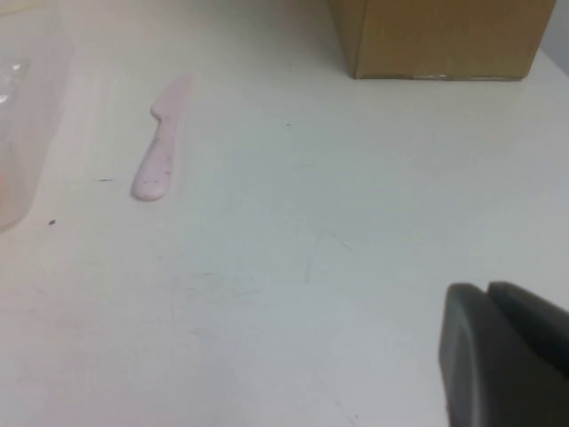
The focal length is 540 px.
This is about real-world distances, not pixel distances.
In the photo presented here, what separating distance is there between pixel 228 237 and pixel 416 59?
24.2 centimetres

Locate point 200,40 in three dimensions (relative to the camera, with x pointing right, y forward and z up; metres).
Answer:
(-0.073, 0.513, 0.170)

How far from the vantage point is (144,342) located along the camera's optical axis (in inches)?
10.16

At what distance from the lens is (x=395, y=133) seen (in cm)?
39.8

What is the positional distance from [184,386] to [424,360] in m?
0.111

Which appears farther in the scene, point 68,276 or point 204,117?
point 204,117

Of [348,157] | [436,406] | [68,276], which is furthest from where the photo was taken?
[348,157]

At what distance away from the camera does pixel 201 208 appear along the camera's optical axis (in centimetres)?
33.2

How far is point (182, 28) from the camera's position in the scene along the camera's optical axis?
0.533m

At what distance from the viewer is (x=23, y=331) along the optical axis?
26.2 cm

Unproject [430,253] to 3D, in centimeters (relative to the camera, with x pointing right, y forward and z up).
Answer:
(8.7, 30.6, -2.0)

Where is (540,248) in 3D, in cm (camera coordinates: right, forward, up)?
(15.1, 31.0, -1.7)

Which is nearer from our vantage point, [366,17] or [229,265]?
[229,265]

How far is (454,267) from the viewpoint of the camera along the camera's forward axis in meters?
0.298

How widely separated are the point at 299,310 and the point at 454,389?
16.6 centimetres

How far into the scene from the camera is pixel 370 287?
0.939 ft

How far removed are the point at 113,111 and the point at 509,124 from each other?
0.302 meters

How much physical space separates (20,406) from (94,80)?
0.296 metres

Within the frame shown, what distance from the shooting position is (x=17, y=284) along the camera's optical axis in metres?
0.284

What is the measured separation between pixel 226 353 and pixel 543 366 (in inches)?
7.49

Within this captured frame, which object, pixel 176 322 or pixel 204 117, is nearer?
pixel 176 322

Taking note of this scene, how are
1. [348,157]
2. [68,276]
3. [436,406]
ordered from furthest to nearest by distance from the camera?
[348,157]
[68,276]
[436,406]

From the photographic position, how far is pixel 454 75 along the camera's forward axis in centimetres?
45.6
